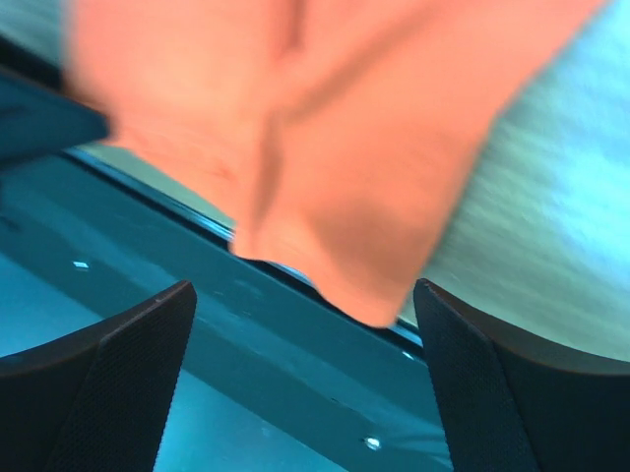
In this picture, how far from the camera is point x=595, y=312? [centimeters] 16.2 centimeters
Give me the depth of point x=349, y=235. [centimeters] 18.3 centimeters
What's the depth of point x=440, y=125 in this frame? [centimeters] 15.1 centimeters
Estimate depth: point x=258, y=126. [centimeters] 17.5 centimeters
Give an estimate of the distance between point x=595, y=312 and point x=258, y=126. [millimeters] 167 millimeters
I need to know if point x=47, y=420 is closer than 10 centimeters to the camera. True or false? True
